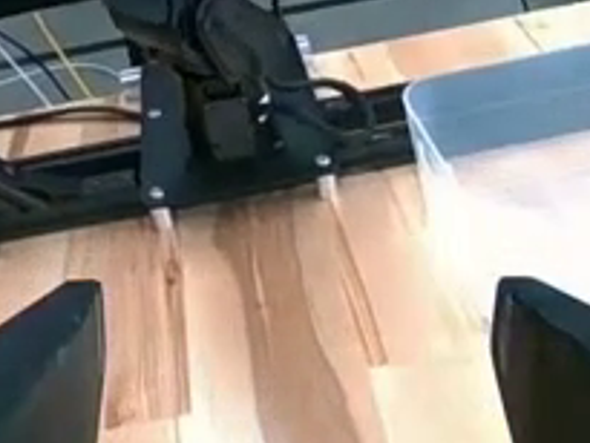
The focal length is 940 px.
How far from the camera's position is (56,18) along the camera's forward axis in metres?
2.732

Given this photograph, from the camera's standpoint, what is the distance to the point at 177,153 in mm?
603

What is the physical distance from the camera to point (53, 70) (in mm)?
2634

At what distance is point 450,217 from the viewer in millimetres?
499

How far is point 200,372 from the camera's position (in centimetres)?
47.9

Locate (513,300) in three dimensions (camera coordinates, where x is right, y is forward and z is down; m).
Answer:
(0.023, 0.102, 0.008)

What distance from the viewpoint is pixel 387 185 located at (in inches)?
23.25

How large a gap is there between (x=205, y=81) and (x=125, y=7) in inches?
2.87

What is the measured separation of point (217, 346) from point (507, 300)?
39.9 cm

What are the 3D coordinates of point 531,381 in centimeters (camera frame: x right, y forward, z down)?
(2.4, 9.8, 1.6)

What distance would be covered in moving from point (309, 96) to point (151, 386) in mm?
245

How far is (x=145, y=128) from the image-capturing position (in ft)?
2.066

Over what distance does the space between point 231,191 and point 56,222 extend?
11.6 centimetres

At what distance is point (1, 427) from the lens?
7.0cm

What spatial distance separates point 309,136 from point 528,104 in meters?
0.138

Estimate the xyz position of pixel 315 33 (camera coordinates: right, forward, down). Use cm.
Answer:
(5.5, 279.2, -57.2)

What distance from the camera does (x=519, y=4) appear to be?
275.9cm
